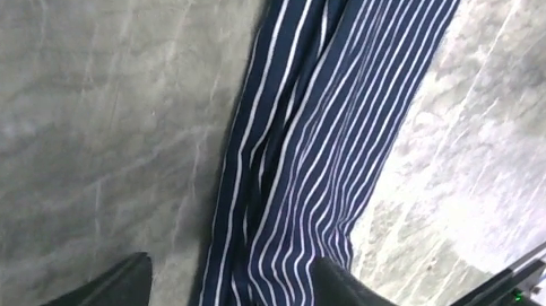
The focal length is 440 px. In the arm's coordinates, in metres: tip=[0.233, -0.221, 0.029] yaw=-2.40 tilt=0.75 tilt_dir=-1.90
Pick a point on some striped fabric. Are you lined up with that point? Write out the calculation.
Striped fabric: pixel (361, 10)
Where the gripper would land if lowered straight down: (198, 237)
Gap right in the picture ≈ 0.057 m
Gap up in the picture ≈ 0.074 m
Picture right, in the arm's axes = (cos(yaw), sin(yaw)) = (cos(-2.40), sin(-2.40)) = (-0.737, -0.675)
Picture up, in the arm's axes = (-sin(yaw), cos(yaw)) = (0.675, -0.737)
Move = gap right × picture right + gap up × picture up = 0.057 × (-0.737, -0.675) + 0.074 × (0.675, -0.737) = (0.008, -0.093) m
Goal = tip + move = (0.233, -0.221) + (0.008, -0.093) = (0.241, -0.314) m
Distance to move = √(0.008² + (-0.093)²) = 0.093 m
Lined up (within 0.02 m)? 0.093 ≥ 0.02, so no
